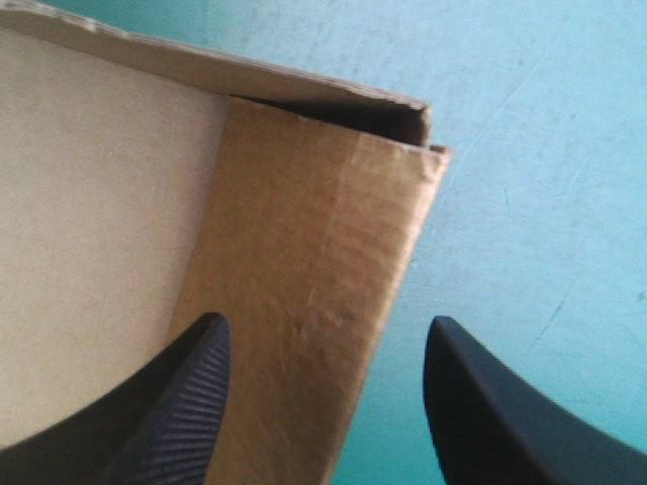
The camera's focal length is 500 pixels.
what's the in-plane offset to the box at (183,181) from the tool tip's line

0.057 m left, 0.017 m up

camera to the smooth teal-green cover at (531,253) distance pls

approx. 0.217 m

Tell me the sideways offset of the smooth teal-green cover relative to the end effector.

0.088 m right

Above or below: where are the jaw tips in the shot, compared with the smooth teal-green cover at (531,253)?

below

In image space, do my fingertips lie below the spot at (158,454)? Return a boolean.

false

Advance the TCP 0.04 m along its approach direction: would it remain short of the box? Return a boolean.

true

